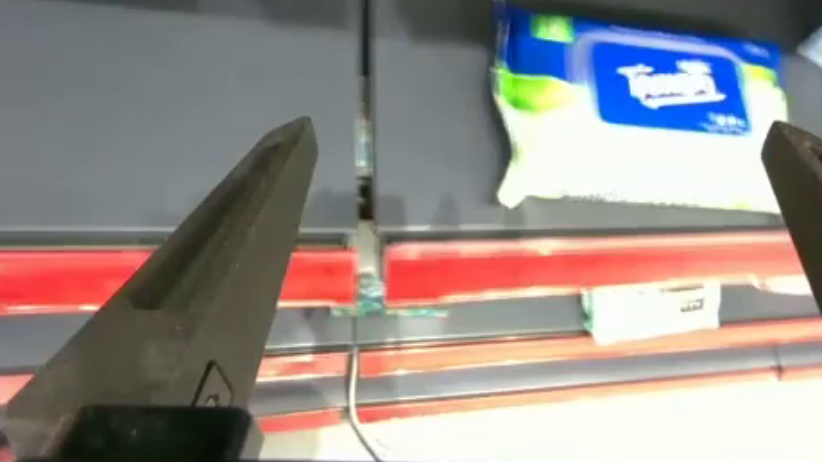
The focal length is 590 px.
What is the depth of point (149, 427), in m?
0.059
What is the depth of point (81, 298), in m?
0.281
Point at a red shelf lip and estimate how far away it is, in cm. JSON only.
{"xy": [6, 282], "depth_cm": 26.9}
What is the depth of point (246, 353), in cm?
8.8
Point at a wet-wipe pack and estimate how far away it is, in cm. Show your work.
Pixel: (640, 108)
Opposite edges: (496, 105), (784, 111)
Apparent size = √((784 - 496)² + (111 - 105)²) = 288 px
Physical size ≈ 17.4 cm
Distance = focal length · physical size / apparent size = 590 · 17.4 / 288 = 35.6 cm
